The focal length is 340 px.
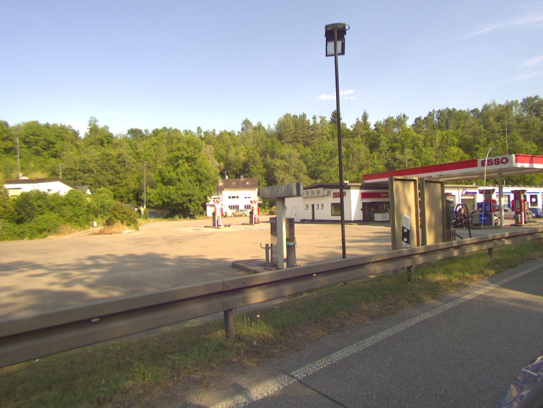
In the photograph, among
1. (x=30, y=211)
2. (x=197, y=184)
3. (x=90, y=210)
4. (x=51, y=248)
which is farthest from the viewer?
(x=197, y=184)

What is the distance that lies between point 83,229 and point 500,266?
45176 mm

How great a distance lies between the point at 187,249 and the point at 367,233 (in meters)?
13.6

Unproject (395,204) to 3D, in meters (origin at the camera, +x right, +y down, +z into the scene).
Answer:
(2.72, 0.02, 7.73)

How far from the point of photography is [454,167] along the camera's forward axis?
98.1ft

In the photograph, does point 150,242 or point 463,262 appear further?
point 150,242

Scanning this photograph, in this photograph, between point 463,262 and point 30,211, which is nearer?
point 463,262

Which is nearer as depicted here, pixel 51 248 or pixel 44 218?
pixel 51 248

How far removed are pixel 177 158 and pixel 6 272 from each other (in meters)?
59.1

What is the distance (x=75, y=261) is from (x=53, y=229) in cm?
2938

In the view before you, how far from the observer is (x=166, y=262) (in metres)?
12.8

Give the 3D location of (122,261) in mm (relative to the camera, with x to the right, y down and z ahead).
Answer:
(-5776, 2141, 13176)

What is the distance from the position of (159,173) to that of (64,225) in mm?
32029

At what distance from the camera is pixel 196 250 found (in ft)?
53.2

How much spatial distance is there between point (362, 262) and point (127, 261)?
28.9 feet

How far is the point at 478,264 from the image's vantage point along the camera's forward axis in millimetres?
7746

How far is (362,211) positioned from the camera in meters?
38.8

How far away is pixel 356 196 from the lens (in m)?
38.4

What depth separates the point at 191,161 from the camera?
232 ft

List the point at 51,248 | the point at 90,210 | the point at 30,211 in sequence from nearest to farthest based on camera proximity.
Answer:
1. the point at 51,248
2. the point at 30,211
3. the point at 90,210

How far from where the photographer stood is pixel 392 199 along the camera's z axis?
7768 millimetres

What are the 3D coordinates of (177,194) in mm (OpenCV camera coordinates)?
(-17916, -1697, 64995)

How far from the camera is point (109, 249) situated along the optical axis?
17.4 meters
